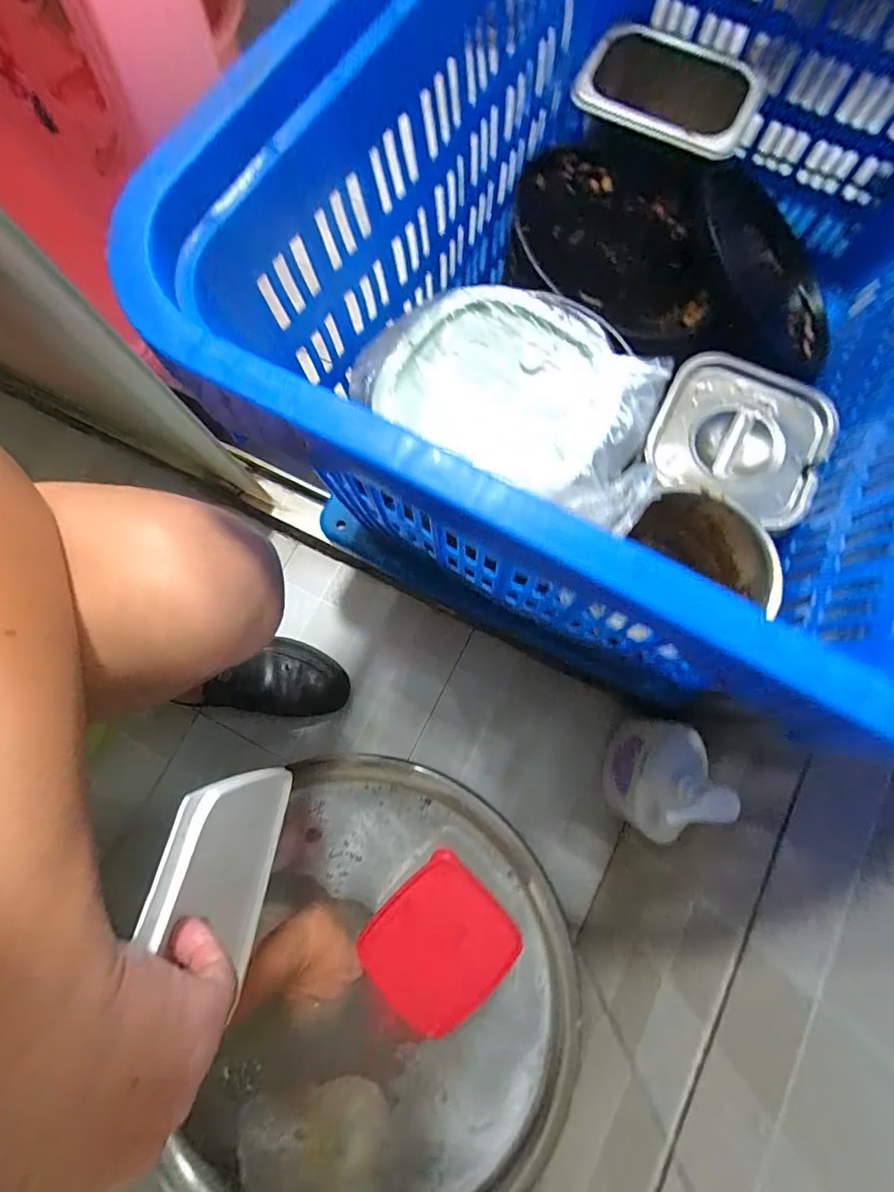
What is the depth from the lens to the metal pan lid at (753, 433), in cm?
40.6
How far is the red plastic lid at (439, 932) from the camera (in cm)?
42.5
